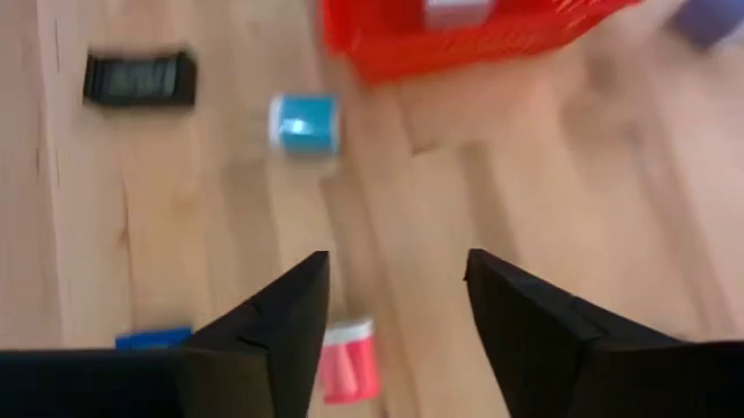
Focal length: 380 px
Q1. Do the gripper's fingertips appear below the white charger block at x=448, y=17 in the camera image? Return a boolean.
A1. True

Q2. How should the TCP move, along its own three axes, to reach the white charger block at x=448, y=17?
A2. 3.5 centimetres to the right / 8.1 centimetres up / 15.0 centimetres forward

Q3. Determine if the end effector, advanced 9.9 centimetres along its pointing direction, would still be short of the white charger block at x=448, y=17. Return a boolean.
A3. True

